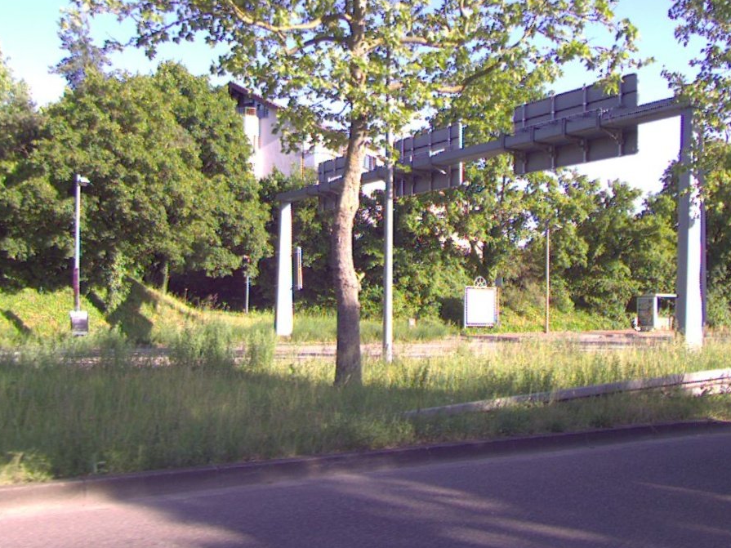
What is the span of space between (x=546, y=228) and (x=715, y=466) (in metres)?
48.1

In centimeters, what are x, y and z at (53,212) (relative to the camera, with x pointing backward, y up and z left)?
(-3113, 236, 1243)

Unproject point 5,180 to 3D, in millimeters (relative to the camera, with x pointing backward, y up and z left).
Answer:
(-32985, 3835, 15246)

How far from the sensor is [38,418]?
7.55m

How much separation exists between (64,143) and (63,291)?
6.66 meters

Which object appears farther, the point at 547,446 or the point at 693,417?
the point at 693,417

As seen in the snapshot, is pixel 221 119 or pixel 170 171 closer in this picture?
pixel 170 171

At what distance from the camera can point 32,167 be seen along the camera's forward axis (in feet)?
99.9

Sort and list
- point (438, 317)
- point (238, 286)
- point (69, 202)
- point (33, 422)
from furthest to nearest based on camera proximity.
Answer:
1. point (238, 286)
2. point (438, 317)
3. point (69, 202)
4. point (33, 422)

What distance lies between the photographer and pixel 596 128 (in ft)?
73.1

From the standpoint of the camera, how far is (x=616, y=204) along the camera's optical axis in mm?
53655

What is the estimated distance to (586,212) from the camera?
54908 millimetres

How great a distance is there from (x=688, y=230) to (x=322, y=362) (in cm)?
1080

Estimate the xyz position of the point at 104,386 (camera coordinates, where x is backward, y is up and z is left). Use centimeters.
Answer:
(-894, -123, 298)

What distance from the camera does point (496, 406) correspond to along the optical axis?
8.04 meters

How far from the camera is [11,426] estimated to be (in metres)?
7.03

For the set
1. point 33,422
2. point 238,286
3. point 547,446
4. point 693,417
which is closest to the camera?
point 33,422

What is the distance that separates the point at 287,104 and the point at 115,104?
23565 millimetres

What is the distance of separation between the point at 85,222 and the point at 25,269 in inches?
205

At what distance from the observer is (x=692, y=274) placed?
19345mm

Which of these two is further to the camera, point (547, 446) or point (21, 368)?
point (21, 368)

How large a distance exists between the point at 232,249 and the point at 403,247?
10212 mm

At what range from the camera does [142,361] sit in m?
11.6
